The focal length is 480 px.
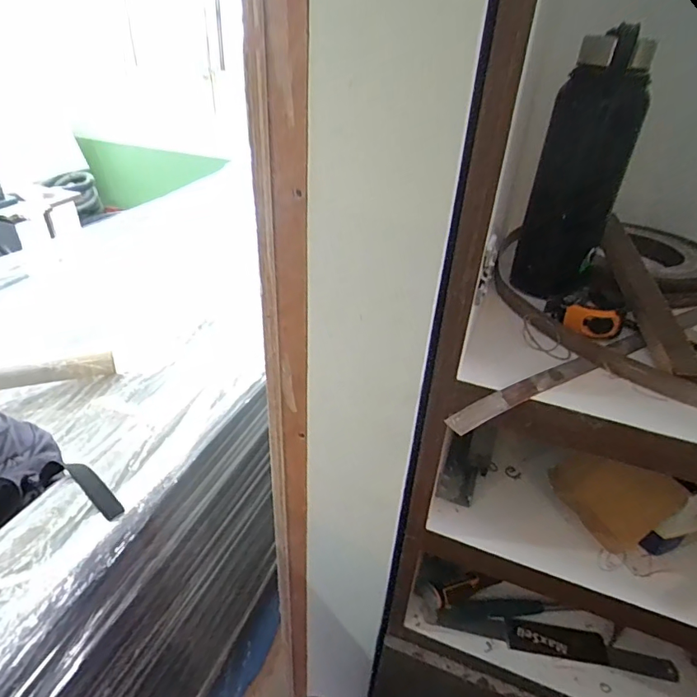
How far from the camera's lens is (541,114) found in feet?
1.71

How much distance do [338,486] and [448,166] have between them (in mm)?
368

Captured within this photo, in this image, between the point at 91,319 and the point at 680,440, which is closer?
the point at 680,440

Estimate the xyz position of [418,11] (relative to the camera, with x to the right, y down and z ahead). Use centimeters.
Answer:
(4.3, -20.6, 29.2)

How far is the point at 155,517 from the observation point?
0.57m

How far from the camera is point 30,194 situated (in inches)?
87.26

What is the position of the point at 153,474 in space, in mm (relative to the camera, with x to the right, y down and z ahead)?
(-232, 151, 569)

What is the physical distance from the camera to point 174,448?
602 mm

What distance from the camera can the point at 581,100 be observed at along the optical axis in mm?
476

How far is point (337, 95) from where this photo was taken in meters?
0.33

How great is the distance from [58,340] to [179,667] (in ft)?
2.38

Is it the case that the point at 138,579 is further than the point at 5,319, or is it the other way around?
the point at 5,319

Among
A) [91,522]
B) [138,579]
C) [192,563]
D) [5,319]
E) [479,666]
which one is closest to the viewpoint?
[91,522]

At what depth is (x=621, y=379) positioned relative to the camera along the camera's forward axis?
0.43 m

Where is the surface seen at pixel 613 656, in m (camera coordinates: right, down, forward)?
(0.355, 0.412, 0.640)

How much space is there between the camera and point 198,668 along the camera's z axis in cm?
83.3

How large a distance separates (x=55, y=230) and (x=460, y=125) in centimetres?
240.5

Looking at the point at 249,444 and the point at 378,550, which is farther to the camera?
the point at 249,444

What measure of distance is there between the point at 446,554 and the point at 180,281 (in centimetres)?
96.1

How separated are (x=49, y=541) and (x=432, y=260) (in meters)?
0.47

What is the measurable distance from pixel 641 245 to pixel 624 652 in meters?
0.57

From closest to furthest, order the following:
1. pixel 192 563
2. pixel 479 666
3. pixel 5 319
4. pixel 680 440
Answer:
pixel 680 440, pixel 479 666, pixel 192 563, pixel 5 319

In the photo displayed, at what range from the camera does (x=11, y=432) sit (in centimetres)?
66.1
